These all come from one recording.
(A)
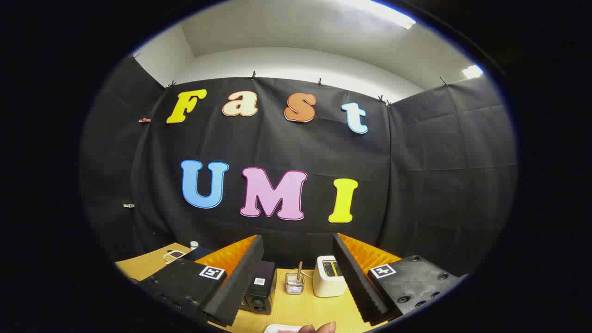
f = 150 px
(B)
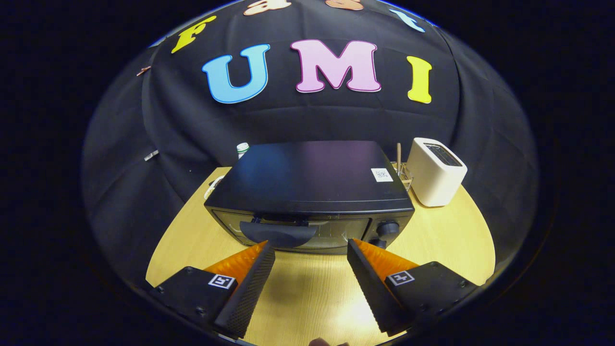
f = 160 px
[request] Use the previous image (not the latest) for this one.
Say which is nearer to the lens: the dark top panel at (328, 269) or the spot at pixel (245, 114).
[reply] the dark top panel at (328, 269)
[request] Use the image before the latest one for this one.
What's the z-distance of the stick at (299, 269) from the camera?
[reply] 0.518 m
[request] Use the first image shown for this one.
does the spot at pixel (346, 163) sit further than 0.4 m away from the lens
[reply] yes
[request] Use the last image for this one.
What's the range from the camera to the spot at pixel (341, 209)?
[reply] 0.187 m
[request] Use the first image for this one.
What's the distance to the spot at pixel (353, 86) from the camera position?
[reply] 1.041 m
